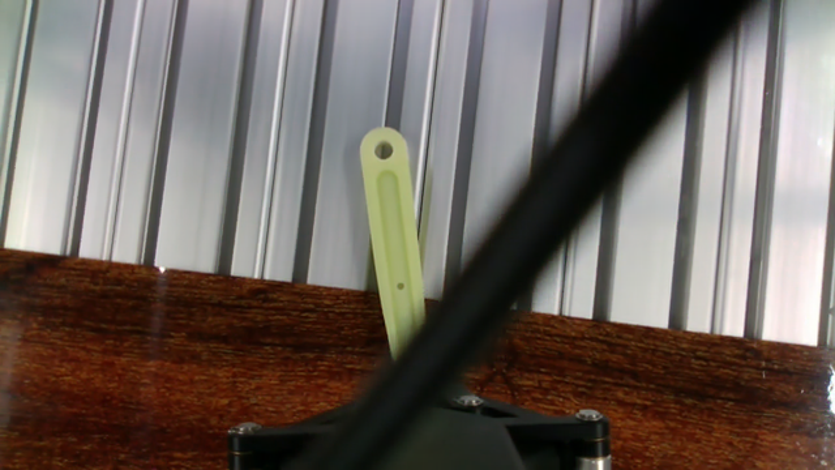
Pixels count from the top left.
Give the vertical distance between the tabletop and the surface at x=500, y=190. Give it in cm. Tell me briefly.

Relative to the tabletop, the height of the surface at x=500, y=190 is 0.0 centimetres.

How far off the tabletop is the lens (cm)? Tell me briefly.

The lens's height over the tabletop is 30.9 centimetres.

